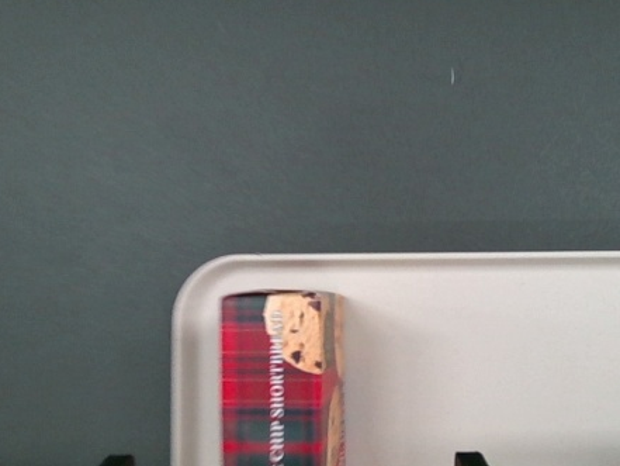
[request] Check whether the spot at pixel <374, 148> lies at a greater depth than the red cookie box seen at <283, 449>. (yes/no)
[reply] yes
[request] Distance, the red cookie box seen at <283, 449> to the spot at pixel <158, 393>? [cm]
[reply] 11.7 cm
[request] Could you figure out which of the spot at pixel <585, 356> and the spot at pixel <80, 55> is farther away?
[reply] the spot at pixel <80, 55>
